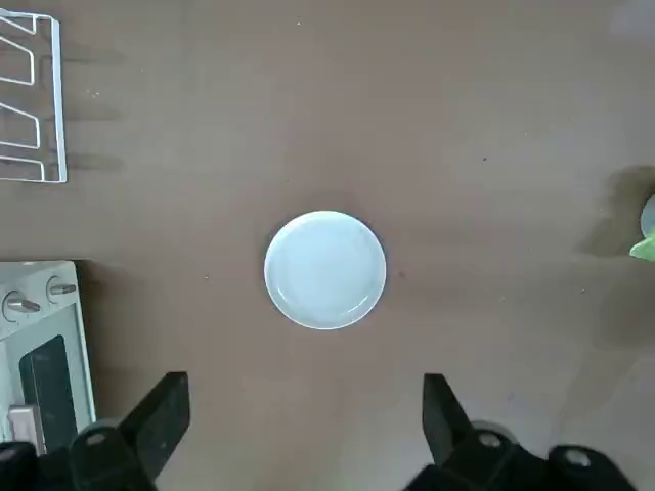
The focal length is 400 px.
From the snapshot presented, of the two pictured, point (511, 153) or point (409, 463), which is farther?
point (409, 463)

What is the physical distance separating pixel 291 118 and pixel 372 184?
0.155 meters

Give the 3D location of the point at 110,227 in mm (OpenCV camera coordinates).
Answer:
(-338, -36, 608)

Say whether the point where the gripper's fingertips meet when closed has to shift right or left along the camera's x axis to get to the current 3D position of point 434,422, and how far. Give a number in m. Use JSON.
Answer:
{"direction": "right", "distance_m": 0.041}

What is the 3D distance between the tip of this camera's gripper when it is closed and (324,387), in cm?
53.3

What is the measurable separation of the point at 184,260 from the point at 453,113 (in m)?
0.467

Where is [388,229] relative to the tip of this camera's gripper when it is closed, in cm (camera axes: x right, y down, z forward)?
(10.0, -8.4, 46.0)

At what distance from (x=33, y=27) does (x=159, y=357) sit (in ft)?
1.700

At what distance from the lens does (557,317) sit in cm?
64.5

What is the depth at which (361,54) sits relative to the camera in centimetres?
57.2

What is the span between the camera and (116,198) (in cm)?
60.1

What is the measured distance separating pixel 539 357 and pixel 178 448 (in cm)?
63.0

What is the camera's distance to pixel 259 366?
0.651 metres

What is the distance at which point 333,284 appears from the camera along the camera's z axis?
24.34 inches

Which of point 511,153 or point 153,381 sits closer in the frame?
point 511,153

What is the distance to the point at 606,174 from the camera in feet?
1.989

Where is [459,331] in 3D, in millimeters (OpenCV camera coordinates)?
(212, 132, 646)

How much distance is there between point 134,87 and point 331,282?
40.9 centimetres

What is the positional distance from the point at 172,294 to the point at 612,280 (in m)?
0.706

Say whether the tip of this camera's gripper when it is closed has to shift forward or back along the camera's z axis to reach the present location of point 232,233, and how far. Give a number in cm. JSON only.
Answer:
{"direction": "forward", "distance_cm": 45.7}

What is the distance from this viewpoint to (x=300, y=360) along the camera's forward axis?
0.650 m

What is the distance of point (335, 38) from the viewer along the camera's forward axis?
0.568m

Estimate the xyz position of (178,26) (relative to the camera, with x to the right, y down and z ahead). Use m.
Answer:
(-0.215, -0.322, 0.563)

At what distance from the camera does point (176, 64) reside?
0.571m

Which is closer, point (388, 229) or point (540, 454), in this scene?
point (388, 229)
